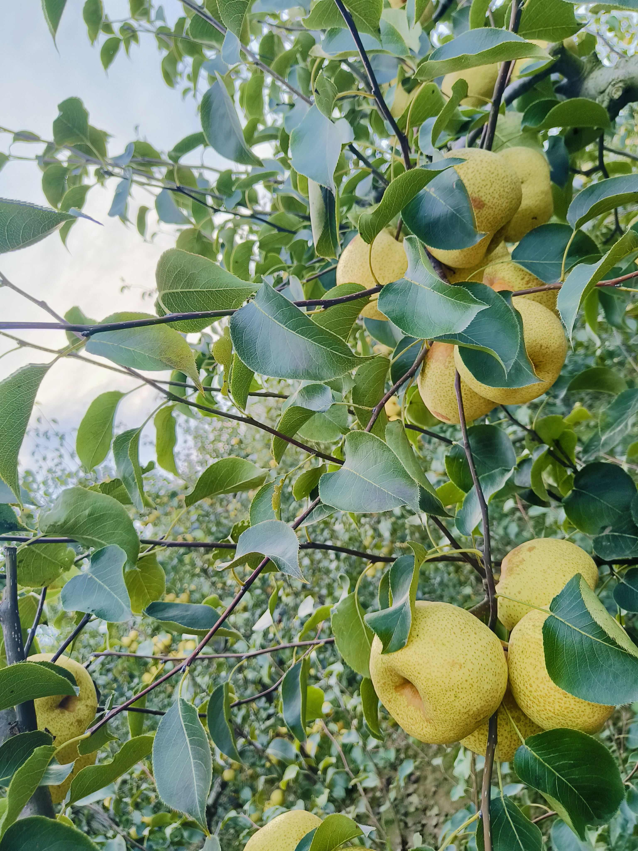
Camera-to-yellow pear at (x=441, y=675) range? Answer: 47.5 cm
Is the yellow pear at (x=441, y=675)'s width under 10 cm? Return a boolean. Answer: true
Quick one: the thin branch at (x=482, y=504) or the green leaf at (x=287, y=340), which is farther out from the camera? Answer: the thin branch
